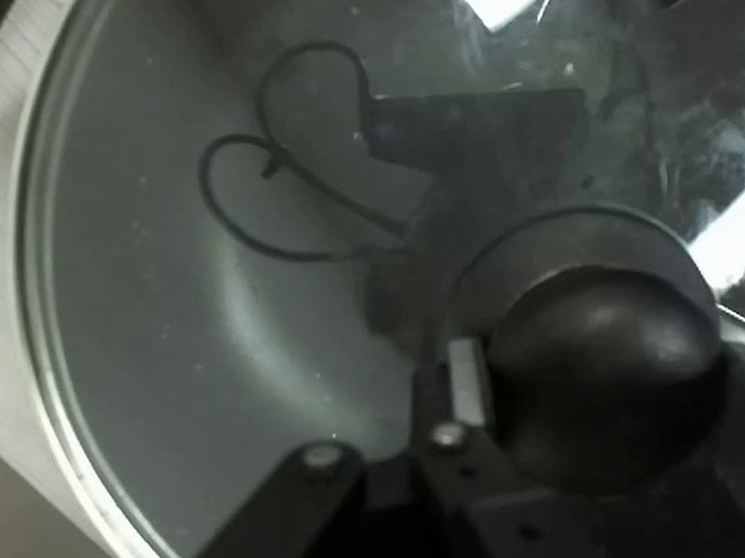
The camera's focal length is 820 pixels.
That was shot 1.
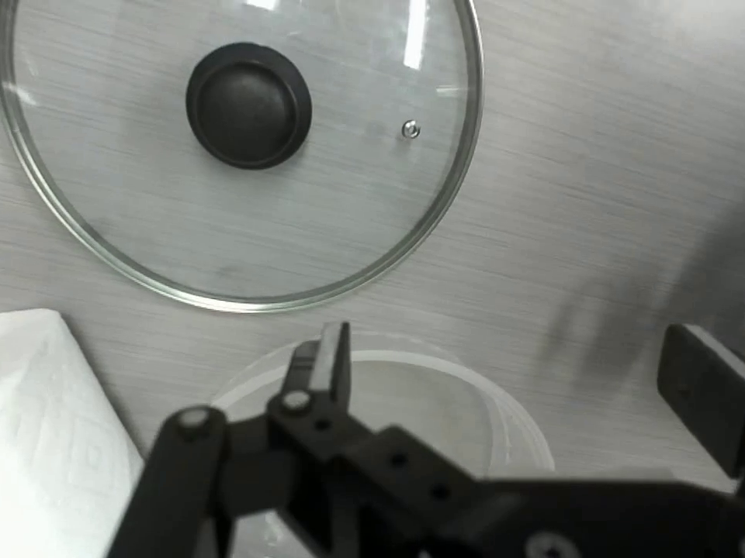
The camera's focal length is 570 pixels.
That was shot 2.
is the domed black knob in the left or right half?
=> left
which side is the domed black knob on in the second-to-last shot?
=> right
